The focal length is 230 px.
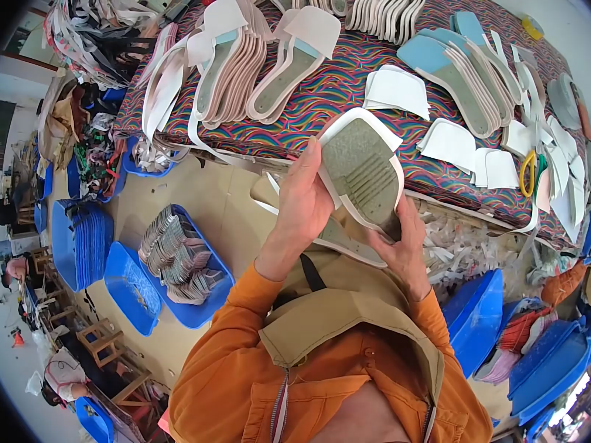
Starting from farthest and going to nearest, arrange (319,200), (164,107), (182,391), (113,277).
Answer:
(113,277) > (164,107) > (319,200) > (182,391)

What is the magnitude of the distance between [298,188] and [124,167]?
148.1 centimetres

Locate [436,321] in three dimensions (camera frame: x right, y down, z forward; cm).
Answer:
(25.4, 18.6, 32.7)

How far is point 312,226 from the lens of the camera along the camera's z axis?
276 mm

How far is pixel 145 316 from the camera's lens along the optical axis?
53.65 inches

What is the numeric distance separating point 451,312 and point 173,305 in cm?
147.5

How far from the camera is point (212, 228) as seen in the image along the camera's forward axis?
1240mm

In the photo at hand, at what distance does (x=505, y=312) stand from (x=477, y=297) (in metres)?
0.528

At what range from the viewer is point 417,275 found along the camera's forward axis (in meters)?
0.318

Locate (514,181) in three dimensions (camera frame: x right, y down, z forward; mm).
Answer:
(461, -83, 305)

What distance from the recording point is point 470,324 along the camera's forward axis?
0.951 meters

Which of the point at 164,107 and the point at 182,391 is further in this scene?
the point at 164,107

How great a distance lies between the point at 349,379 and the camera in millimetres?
153

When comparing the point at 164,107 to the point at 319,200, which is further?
the point at 164,107

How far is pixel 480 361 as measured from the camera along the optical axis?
0.785 m

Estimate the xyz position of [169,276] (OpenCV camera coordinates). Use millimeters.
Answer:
(-656, 286, 1027)

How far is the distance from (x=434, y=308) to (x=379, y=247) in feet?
0.573

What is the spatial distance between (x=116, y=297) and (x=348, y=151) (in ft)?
6.619

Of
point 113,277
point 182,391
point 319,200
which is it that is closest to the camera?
point 182,391

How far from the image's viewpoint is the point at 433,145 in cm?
33.1

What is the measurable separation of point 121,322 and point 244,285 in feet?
8.087

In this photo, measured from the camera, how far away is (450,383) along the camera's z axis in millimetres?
173
